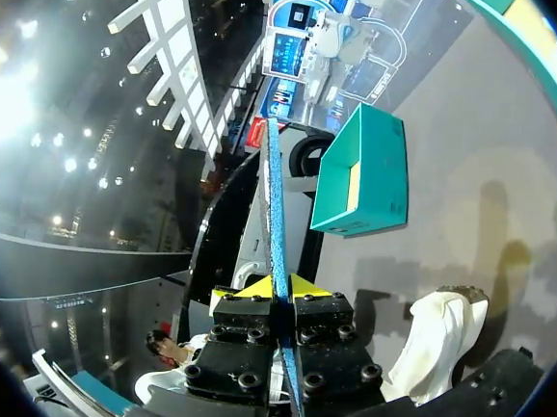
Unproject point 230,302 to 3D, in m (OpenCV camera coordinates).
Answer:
(-0.022, 0.043, 0.083)

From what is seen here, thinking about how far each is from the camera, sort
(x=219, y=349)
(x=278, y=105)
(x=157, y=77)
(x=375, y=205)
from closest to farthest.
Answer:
1. (x=219, y=349)
2. (x=375, y=205)
3. (x=157, y=77)
4. (x=278, y=105)

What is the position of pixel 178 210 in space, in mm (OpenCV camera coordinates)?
(-2769, 68, 5211)

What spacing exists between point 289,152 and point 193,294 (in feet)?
8.043

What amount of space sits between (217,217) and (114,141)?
311.5 centimetres

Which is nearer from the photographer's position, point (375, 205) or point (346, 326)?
point (346, 326)

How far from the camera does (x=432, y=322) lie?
164 mm

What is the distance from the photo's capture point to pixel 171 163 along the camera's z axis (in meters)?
4.769

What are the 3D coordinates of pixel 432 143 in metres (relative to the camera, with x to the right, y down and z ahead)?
(0.335, -0.139, 0.337)

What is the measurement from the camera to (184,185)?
5.175m

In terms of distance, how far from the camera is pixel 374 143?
0.426m

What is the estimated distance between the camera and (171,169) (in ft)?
15.764

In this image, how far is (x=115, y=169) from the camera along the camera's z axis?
336.3 centimetres

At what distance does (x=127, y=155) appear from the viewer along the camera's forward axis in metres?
3.575

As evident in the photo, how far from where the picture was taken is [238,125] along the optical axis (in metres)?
6.183

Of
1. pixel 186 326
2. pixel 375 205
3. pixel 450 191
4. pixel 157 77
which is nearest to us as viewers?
pixel 450 191

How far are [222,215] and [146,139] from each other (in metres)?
3.198

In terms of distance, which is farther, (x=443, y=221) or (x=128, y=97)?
(x=128, y=97)

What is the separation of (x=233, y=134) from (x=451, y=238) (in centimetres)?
658.3

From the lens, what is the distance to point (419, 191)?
0.372m

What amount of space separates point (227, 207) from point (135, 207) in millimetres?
3136

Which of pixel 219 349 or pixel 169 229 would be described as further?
pixel 169 229

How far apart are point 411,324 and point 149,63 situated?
543.3 centimetres
